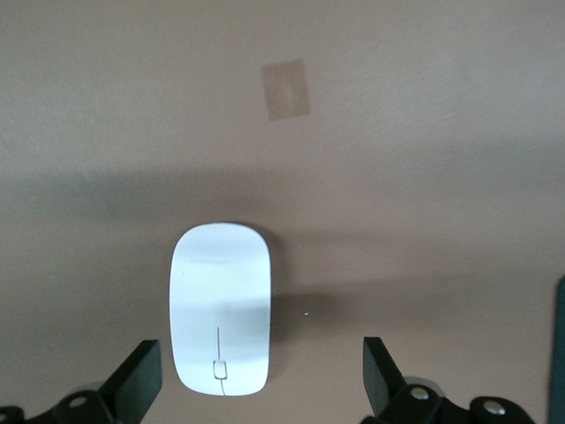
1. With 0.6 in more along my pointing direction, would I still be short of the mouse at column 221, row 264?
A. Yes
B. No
A. Yes
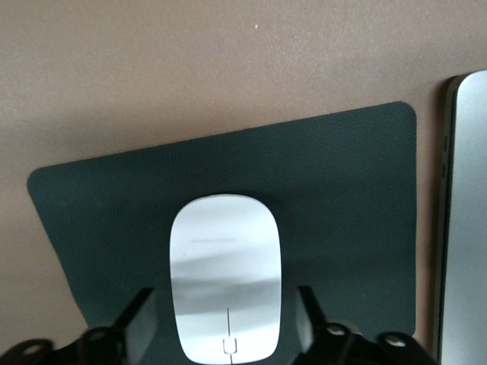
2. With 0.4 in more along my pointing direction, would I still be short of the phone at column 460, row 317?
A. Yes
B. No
A. Yes
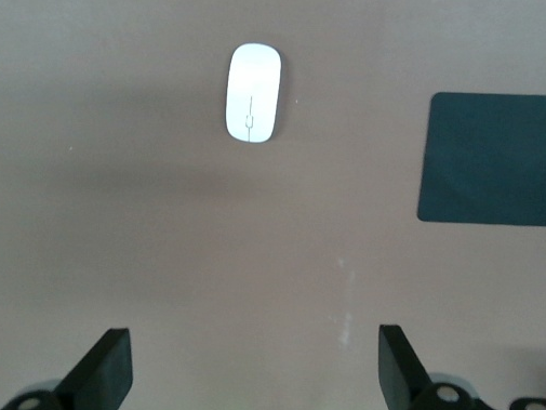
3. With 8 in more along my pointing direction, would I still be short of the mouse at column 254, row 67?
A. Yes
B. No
A. Yes
